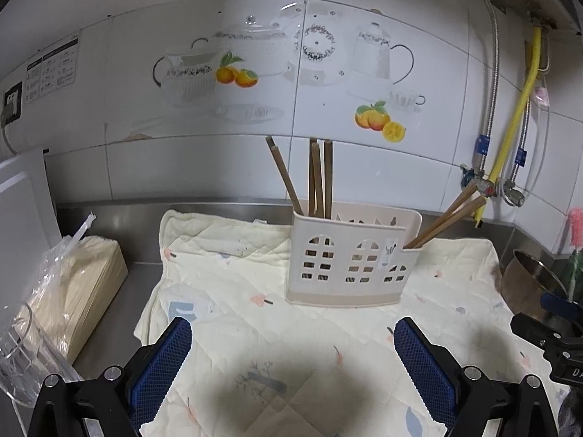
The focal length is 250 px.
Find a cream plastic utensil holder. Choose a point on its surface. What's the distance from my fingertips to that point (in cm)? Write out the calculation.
Where the fingertips would meet: at (292, 314), depth ~ 13.1 cm
Cream plastic utensil holder: at (352, 260), depth ~ 32.8 cm
Ahead = object depth - fingertip depth = 32.8 - 13.1 = 19.7 cm
Right of the fingertips ~ 8.0 cm
Down from the fingertips ~ -2.0 cm
Total distance = sqrt(ahead**2 + right**2 + down**2) = sqrt(19.7**2 + 8.0**2 + (-2.0)**2) = 21.4 cm
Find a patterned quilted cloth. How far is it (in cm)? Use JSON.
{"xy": [282, 393], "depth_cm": 24.3}
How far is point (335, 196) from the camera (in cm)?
43.3
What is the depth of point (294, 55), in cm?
29.9
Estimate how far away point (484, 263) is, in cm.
49.4
